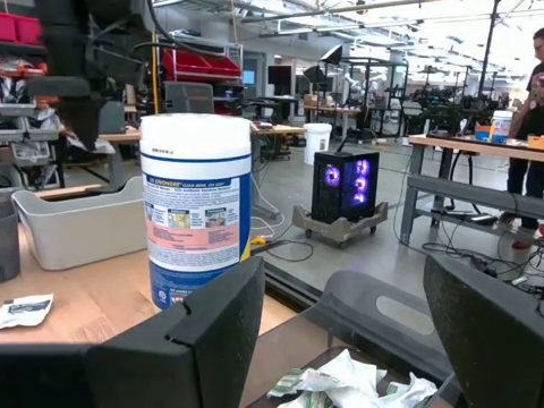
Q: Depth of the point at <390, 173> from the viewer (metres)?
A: Looks like 4.298 metres.
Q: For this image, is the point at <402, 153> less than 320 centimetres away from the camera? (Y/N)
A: N
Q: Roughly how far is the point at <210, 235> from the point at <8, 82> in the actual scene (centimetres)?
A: ~254.2 centimetres
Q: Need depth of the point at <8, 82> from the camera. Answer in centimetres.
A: Estimated at 230.2 centimetres.
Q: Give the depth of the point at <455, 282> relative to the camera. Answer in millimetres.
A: About 83 millimetres.
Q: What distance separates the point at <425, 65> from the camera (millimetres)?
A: It's about 4952 millimetres away.
